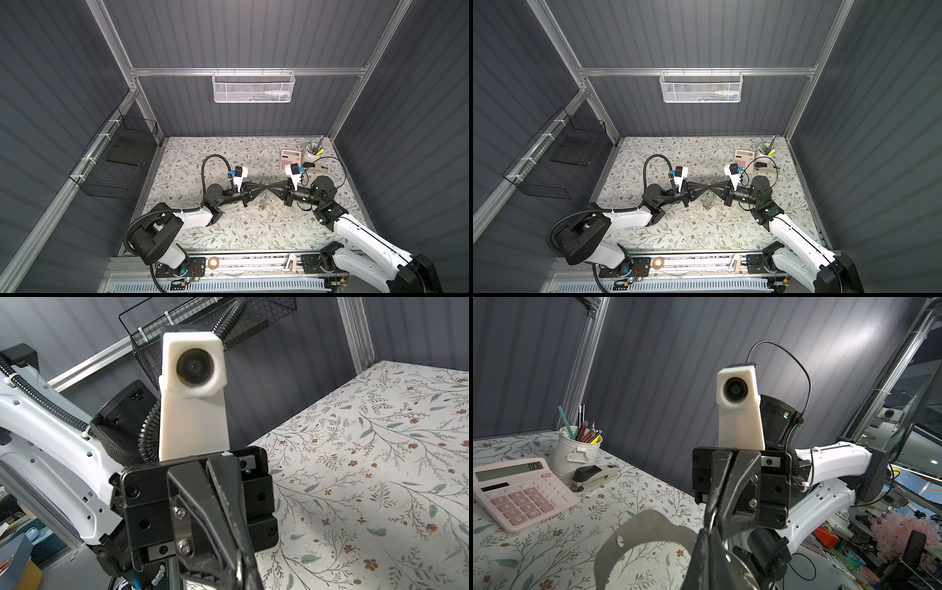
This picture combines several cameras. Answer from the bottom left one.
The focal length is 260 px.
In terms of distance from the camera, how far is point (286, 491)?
1.716 feet

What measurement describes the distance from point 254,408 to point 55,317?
54.0 cm

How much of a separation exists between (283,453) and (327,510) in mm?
213

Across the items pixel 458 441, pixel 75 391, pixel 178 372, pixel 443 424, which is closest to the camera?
pixel 178 372

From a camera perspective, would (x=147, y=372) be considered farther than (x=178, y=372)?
Yes

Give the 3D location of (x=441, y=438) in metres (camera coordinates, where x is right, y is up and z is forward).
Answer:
(0.362, 0.008, 0.436)

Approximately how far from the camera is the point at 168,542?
0.588 ft

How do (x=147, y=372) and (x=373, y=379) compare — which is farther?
(x=373, y=379)

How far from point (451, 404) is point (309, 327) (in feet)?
1.391

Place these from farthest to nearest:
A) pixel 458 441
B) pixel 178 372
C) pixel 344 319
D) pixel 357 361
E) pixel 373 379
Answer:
1. pixel 357 361
2. pixel 344 319
3. pixel 373 379
4. pixel 458 441
5. pixel 178 372

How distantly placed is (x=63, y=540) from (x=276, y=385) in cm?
73.3

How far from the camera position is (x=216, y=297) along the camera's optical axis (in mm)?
641

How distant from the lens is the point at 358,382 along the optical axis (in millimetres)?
720

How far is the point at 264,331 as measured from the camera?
0.729 metres

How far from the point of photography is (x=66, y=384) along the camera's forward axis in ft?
2.060

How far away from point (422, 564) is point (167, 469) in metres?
0.334

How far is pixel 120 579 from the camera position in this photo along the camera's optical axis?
557 mm

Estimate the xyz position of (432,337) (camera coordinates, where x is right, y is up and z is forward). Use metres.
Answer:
(0.475, 0.237, 0.592)

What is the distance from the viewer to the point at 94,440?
0.293 metres

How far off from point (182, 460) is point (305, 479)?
40.4cm

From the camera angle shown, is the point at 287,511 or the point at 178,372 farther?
the point at 287,511

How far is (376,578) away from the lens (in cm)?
32.4

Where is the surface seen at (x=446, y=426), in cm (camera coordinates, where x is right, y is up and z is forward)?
(38.3, 3.0, 44.9)
